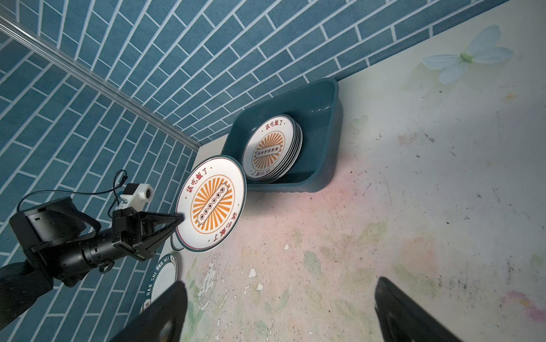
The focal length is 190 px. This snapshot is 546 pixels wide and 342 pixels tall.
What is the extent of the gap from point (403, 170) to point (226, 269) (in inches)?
16.98

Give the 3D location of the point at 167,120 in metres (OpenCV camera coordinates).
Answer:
(-0.475, -0.233, 0.824)

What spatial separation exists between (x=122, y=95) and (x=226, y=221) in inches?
28.18

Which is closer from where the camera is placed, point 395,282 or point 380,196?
point 395,282

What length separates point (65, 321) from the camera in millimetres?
550

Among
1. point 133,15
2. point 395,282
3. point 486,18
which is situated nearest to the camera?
point 395,282

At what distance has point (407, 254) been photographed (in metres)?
0.273

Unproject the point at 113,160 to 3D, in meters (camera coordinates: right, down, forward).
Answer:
(-0.589, -0.061, 0.690)

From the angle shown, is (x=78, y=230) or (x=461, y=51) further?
(x=461, y=51)

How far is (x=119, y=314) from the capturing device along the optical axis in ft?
2.104

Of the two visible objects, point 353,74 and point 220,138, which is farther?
point 220,138

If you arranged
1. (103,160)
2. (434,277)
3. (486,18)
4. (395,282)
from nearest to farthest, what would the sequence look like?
1. (434,277)
2. (395,282)
3. (486,18)
4. (103,160)

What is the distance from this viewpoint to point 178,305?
0.087 metres

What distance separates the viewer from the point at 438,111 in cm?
32.5

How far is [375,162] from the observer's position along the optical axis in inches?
14.01

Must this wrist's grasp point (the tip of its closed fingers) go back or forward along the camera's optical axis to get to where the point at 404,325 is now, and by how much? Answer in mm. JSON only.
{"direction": "back", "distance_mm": 25}

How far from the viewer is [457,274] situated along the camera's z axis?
23.4 centimetres

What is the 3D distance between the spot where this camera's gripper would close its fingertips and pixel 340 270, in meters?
0.263

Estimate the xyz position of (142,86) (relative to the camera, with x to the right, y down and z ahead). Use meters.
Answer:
(-0.477, -0.305, 0.678)

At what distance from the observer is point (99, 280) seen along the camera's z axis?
0.617m

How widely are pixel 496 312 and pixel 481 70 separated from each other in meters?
0.331

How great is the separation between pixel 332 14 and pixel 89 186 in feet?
2.765

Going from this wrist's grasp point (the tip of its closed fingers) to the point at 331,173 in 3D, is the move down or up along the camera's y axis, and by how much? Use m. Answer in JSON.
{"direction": "up", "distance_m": 0.060}

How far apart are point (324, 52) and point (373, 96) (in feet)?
0.543

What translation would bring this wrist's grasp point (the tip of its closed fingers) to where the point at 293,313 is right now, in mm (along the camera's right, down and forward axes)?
(28, 168, 241)

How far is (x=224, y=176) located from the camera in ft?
1.266

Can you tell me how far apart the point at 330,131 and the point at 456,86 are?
0.216m
